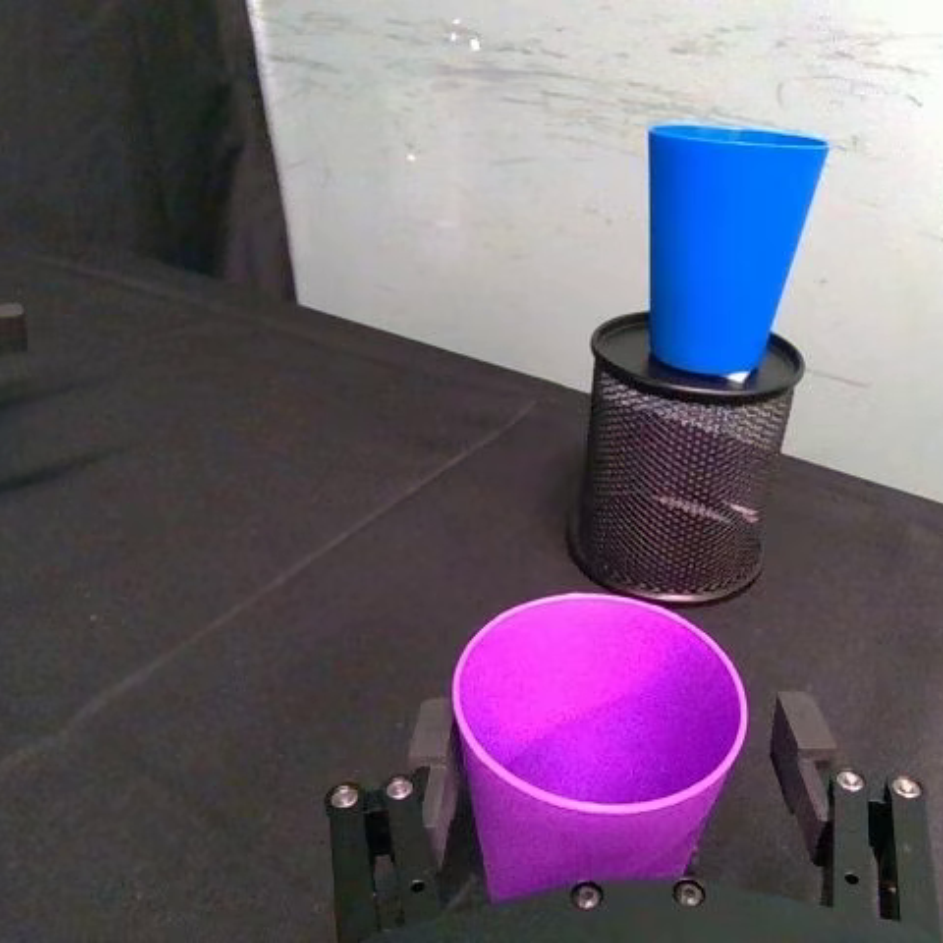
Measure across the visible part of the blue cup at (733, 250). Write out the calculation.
Real size ≈ 5.0 cm
Edges: (651, 250), (794, 250)
Size in the image = 794 - 651 = 143 px
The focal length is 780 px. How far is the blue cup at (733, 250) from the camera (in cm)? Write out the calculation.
Depth = focal length × real size / size in the image = 780 × 5.0 / 143 = 27.3 cm
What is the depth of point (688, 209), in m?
0.259
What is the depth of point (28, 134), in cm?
71.4
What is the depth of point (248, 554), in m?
0.326
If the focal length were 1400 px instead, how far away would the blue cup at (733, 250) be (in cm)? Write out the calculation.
Depth = focal length × real size / size in the image = 1400 × 5.0 / 143 = 49.0 cm
